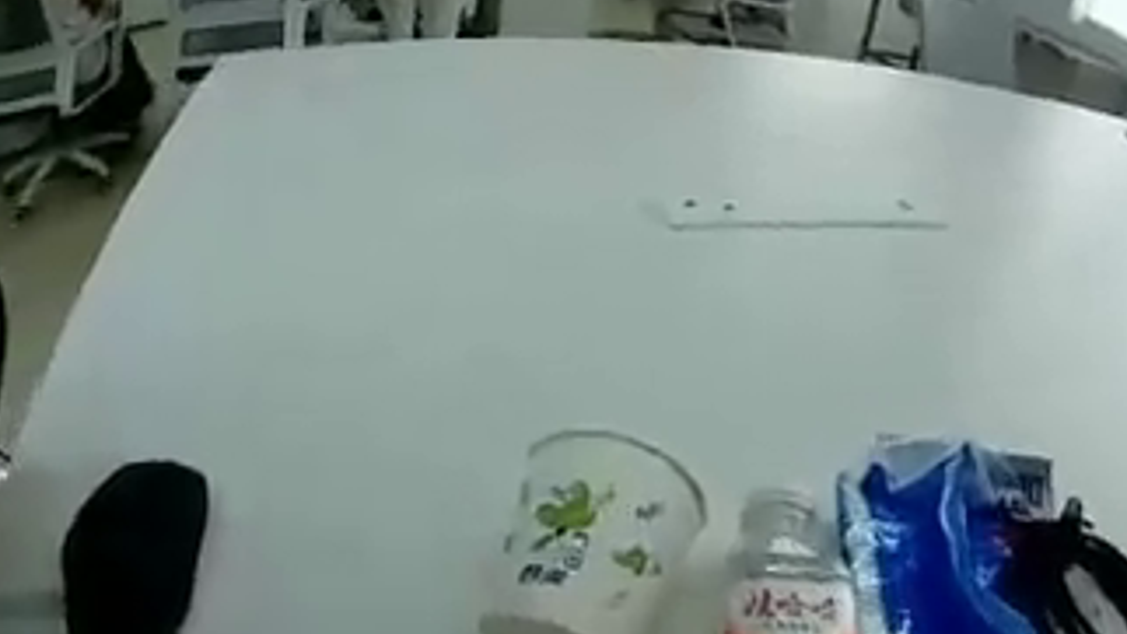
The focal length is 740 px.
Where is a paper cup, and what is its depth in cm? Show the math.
Location: (610, 513)
Edge pixels: (509, 535), (671, 581)
Span in pixels = sqrt((671 - 509)**2 + (581 - 535)**2) = 168 px
Real span ~ 5.9 cm
Depth = focal length * real span / span in pixels = 740 * 5.9 / 168 = 26.0 cm
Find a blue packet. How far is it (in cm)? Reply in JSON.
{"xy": [929, 509], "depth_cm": 31.4}
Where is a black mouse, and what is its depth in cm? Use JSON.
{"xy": [138, 530], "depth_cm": 24.3}
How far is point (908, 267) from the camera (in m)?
0.572
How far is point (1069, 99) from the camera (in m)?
2.121
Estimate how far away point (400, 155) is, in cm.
59.7
